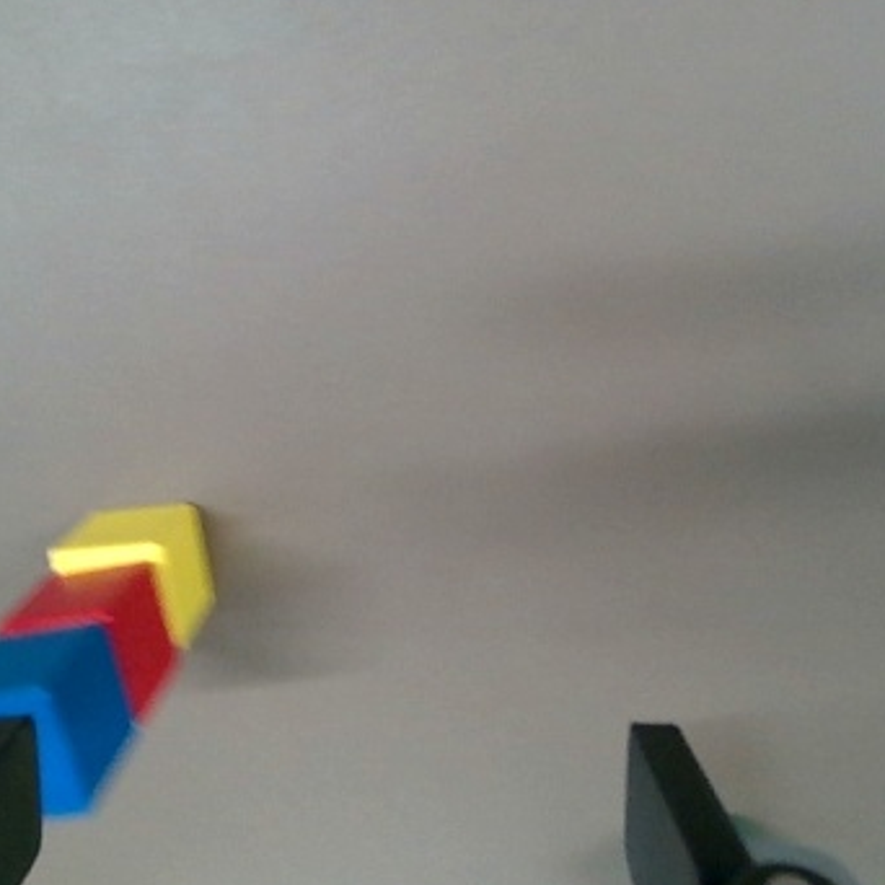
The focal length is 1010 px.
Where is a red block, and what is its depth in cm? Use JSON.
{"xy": [107, 599], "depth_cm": 38.5}
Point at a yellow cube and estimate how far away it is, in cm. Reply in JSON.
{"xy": [159, 534], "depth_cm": 43.2}
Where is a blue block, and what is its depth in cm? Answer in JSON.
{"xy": [55, 676], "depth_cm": 33.1}
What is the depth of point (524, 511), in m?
0.45
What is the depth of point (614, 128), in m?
0.41
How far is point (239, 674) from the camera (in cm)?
48.5
